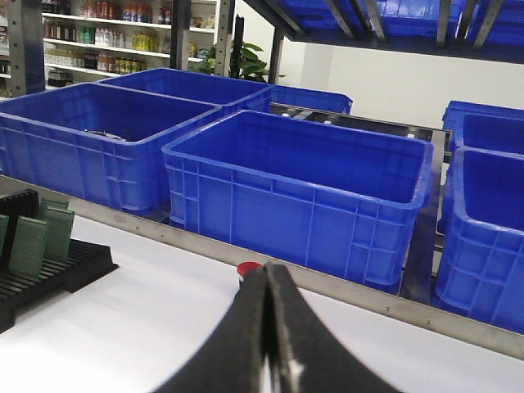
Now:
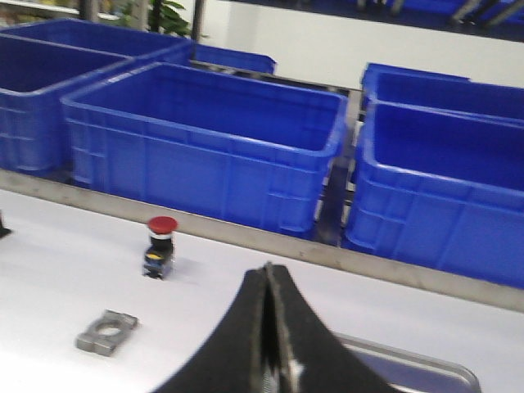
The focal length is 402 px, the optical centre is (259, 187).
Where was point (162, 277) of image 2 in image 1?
hidden
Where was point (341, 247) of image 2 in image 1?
[431, 305]
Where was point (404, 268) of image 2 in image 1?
[502, 332]
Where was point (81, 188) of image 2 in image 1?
[176, 228]
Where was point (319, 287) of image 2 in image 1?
[407, 346]
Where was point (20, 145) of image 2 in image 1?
[125, 187]
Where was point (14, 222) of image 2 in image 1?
[119, 257]
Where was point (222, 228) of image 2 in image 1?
[304, 275]
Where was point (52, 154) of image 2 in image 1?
[150, 196]
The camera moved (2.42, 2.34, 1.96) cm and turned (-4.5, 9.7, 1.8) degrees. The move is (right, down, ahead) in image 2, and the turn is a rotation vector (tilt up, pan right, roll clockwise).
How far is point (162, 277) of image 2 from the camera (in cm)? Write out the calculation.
In image 1: hidden, so can't triangulate
Depth by eye ~ 53.1 cm
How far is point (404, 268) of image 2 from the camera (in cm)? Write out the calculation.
In image 1: (502, 332)
Lens distortion: small
Without the rotation = (502, 332) rotated by (4.5, -9.7, -1.8) degrees = (416, 281)
Shift in y = 281 - 268 = 13 px
Pixels from centre = 281 - 187 = 94 px
Depth = (focal length * move down - pixels from centre * move ahead) / shift = (402 * 2.34 - 94 * 1.96) / 13 = (940.68 - 184.24) / 13 = 756.44 / 13 = 58.2 cm
